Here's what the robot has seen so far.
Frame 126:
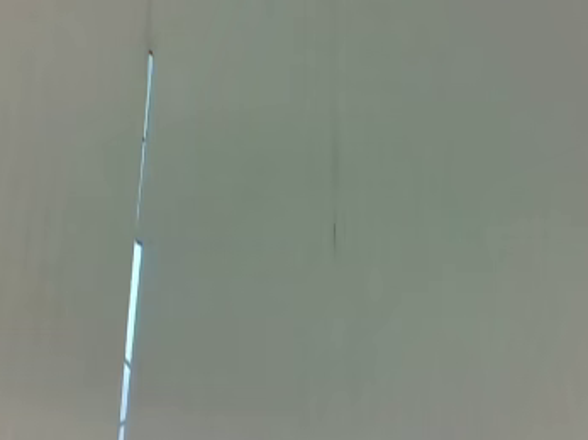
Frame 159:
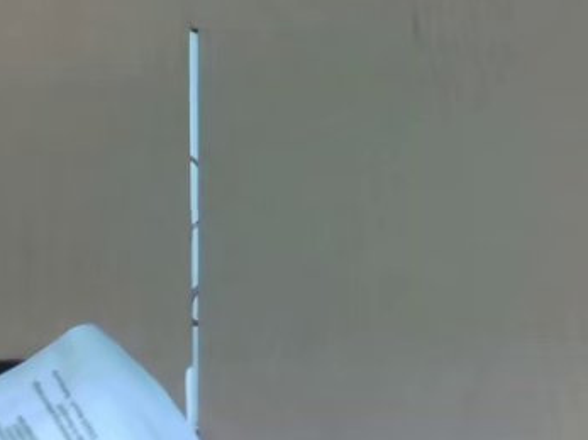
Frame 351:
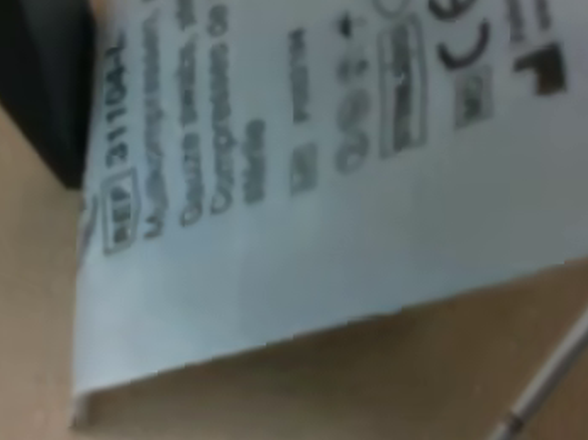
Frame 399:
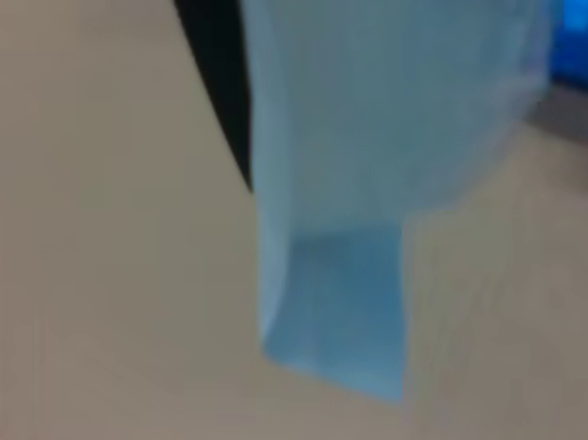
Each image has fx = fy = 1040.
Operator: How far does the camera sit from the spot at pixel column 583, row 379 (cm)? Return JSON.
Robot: {"estimate_cm": 35.8}
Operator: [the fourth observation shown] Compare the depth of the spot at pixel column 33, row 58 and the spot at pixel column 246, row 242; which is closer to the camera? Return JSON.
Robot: {"estimate": "spot at pixel column 246, row 242"}
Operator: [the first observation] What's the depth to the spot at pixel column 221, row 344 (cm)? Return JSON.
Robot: {"estimate_cm": 36.4}
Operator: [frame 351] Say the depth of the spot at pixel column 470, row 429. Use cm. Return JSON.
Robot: {"estimate_cm": 11.3}
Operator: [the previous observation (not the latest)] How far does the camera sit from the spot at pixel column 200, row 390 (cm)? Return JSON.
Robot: {"estimate_cm": 11.8}
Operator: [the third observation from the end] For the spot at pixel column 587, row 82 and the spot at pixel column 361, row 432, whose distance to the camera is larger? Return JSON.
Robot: {"estimate": "spot at pixel column 587, row 82"}
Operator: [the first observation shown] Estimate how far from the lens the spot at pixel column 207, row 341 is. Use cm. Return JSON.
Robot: {"estimate_cm": 36.3}
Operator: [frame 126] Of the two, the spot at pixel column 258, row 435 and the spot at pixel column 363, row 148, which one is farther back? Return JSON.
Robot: {"estimate": "spot at pixel column 363, row 148"}
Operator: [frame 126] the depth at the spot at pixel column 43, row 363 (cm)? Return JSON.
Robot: {"estimate_cm": 34.9}
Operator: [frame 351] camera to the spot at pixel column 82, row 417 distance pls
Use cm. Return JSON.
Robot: {"estimate_cm": 11.8}
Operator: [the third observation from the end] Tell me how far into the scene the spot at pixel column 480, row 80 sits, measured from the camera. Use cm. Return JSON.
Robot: {"estimate_cm": 33.0}
